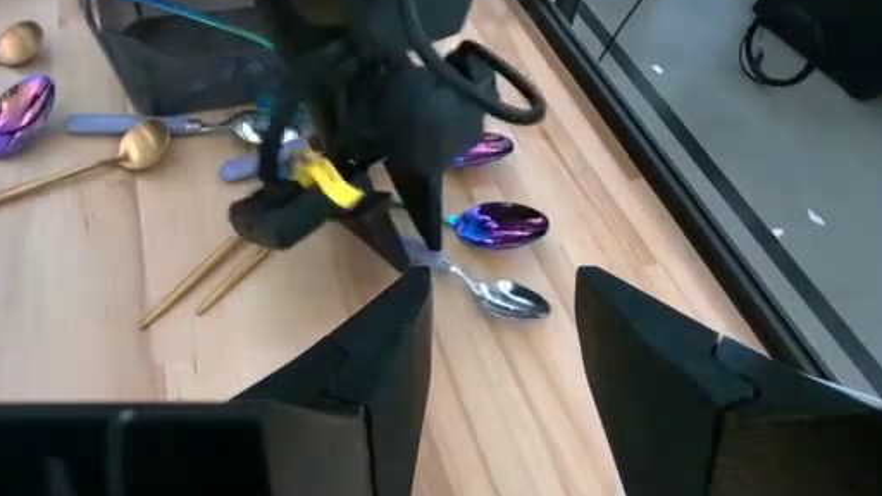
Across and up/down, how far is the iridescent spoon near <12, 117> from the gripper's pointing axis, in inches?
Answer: 12.4 left, 1.2 down
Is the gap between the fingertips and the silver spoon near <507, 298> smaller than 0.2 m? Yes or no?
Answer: No.
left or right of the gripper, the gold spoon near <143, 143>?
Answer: left
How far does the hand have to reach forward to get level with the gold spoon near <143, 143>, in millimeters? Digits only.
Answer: 283
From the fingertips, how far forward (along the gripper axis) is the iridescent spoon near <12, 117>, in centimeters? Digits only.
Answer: 27.3
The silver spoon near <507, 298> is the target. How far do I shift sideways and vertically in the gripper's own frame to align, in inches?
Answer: 0.8 right, 5.8 down
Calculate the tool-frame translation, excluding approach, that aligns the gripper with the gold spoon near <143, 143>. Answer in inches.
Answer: 9.3 left, 2.0 down
